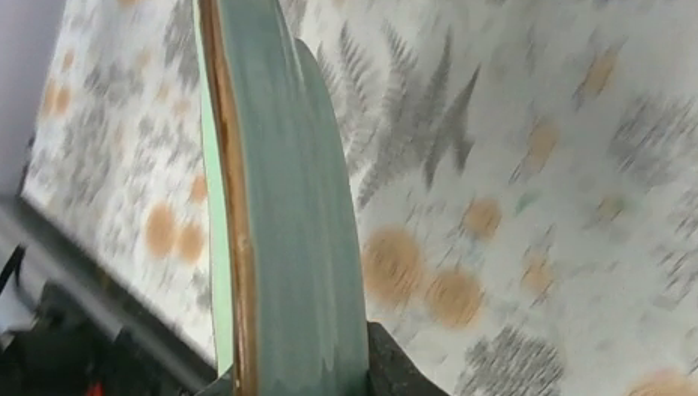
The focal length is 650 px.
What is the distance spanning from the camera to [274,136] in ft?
0.310

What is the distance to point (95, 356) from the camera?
50.1cm

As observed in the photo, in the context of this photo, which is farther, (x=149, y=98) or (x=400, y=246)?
(x=149, y=98)

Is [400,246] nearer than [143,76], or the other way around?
[400,246]

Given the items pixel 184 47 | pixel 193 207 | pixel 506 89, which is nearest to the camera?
pixel 506 89

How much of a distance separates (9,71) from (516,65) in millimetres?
604

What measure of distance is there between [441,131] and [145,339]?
0.919 feet

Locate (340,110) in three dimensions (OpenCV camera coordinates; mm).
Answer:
(-5, -48, 372)

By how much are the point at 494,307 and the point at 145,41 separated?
36.9cm

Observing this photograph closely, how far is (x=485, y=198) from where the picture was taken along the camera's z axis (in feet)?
0.996

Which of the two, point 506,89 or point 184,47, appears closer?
point 506,89

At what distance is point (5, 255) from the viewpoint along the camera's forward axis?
0.665 m

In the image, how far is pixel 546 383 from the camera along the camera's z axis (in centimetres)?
27.2

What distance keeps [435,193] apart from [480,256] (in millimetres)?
40

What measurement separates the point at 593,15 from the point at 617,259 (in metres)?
0.103

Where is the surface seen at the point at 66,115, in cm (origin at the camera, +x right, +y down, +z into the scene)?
(-26.3, -7.6, 60.3)

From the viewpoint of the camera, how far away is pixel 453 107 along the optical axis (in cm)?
32.2

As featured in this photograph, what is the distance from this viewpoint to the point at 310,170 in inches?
3.98

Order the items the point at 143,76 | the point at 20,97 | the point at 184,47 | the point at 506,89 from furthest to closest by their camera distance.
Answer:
1. the point at 20,97
2. the point at 143,76
3. the point at 184,47
4. the point at 506,89

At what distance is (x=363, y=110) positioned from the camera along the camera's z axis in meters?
0.360

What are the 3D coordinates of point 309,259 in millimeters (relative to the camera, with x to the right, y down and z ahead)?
(-6, 9, 94)

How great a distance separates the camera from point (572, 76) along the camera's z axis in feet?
0.932

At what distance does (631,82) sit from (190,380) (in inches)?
12.70
